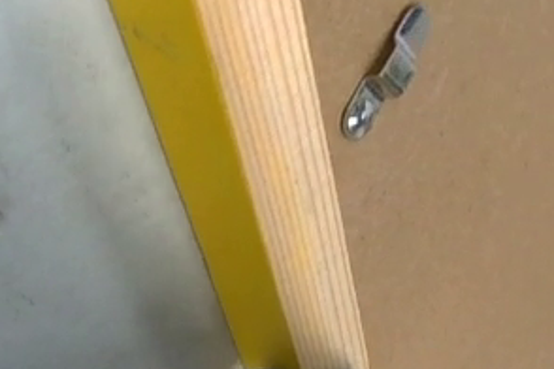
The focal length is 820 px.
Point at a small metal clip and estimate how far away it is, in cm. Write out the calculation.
Position in the image: (385, 85)
Edge pixels: (350, 138), (428, 14)
Apparent span = sqrt((428 - 350)^2 + (138 - 14)^2) = 146 px
Actual span ≈ 2.6 cm
Depth = focal length * actual span / apparent span = 820 * 2.6 / 146 = 14.6 cm
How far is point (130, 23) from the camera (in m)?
0.103
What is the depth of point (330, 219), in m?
0.134
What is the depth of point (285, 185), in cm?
12.3
